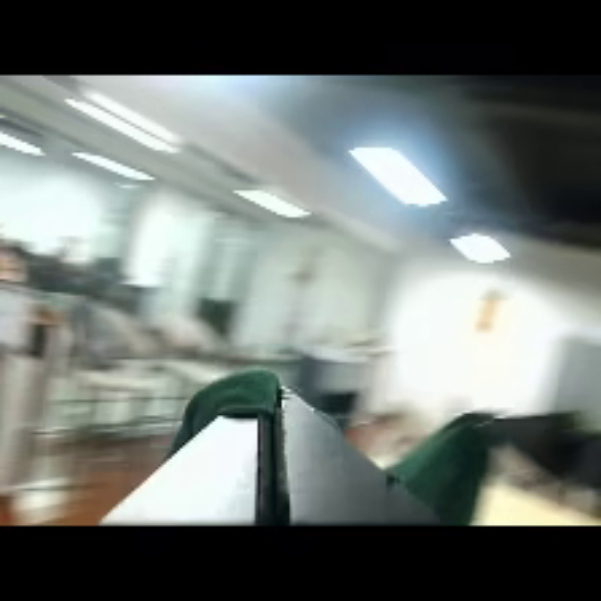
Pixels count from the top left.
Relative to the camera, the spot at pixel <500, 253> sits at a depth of 4.61 m.
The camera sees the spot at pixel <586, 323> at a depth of 4.17 m.
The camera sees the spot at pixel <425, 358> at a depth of 4.74 m.
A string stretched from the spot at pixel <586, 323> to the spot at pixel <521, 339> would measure 0.41 m.
